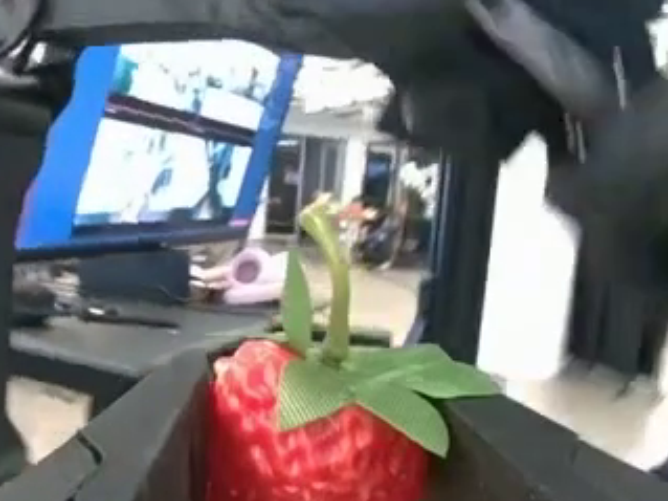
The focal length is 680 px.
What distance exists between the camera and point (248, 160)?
123.5cm

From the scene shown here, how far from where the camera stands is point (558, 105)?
0.20 metres

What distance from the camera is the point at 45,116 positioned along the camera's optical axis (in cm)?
43.2

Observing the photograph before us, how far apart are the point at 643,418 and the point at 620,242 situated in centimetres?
411.3

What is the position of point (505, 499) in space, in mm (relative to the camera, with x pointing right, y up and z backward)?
(18, -26, -74)

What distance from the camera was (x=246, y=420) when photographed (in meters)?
0.09

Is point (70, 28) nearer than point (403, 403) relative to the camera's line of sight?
No

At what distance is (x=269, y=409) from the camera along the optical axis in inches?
3.39

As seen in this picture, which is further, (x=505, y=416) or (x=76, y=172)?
(x=76, y=172)

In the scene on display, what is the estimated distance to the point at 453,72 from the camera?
7.83 inches

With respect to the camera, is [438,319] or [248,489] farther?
[438,319]

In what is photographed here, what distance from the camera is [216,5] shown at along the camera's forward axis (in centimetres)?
30.9

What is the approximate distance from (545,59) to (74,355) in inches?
26.97

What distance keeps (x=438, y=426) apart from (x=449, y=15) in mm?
134

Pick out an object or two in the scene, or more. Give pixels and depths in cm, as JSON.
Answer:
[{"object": "strawberry", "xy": [308, 451], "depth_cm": 8.4}]

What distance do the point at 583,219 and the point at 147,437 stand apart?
0.15 metres

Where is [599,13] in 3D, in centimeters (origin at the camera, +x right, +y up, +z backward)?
(7.1, 6.4, -19.5)

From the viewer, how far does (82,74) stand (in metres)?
0.74
